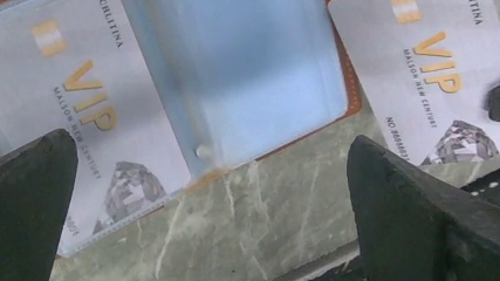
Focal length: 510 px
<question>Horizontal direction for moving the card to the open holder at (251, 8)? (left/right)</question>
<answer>right</answer>
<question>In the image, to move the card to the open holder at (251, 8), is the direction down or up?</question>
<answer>up</answer>
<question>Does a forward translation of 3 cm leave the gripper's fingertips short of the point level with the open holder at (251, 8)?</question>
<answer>yes</answer>
